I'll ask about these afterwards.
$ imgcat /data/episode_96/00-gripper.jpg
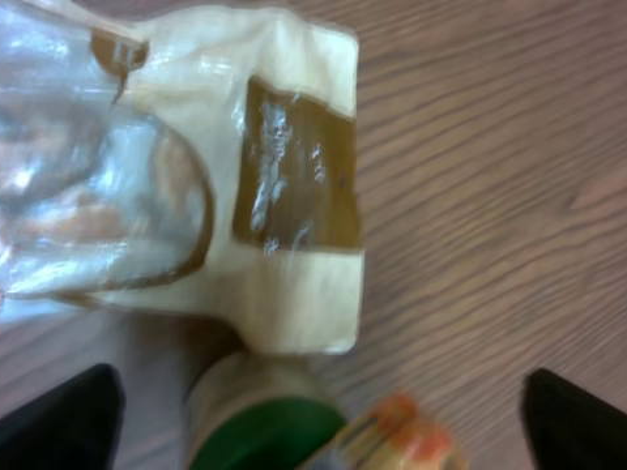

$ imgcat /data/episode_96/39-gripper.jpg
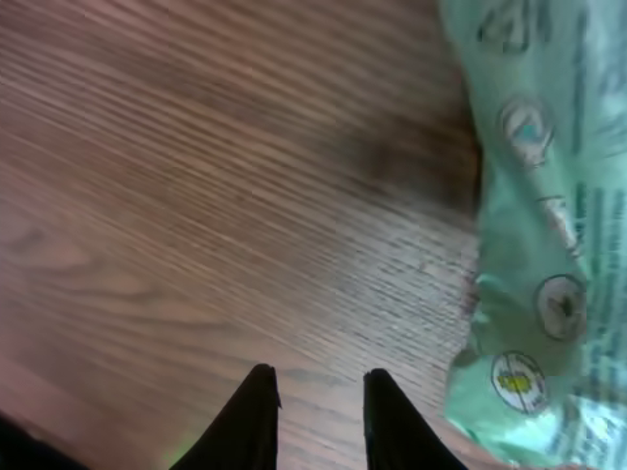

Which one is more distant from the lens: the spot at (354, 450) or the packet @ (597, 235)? Of the pair the spot at (354, 450) and the packet @ (597, 235), the one farther out is the spot at (354, 450).
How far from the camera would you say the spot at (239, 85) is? In camera coordinates, the spot at (239, 85) has a depth of 4.7 inches.
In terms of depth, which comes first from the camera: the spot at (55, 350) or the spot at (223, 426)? Of the spot at (55, 350) and the spot at (223, 426), nearest the camera position is the spot at (223, 426).
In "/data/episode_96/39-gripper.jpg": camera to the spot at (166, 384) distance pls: The photo places the spot at (166, 384) at a depth of 8.3 inches.
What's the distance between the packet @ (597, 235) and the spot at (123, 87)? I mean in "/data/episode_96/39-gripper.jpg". Between the packet @ (597, 235) and the spot at (123, 87), the distance is 5.3 inches.
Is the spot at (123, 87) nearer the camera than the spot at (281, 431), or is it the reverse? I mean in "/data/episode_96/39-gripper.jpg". Checking the spot at (123, 87) against the spot at (281, 431), the one with less depth is the spot at (123, 87).
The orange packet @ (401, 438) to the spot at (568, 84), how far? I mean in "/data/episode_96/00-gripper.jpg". A string stretched from the orange packet @ (401, 438) to the spot at (568, 84) would measure 9.7 inches.
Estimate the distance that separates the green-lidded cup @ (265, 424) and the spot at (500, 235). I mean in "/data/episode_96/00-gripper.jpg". Measured in 3D, the distance from the green-lidded cup @ (265, 424) to the spot at (500, 235) is 6.9 inches.
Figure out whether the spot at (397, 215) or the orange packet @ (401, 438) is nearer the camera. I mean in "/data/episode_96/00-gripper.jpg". Of the spot at (397, 215) and the orange packet @ (401, 438), the one nearer the lens is the orange packet @ (401, 438).
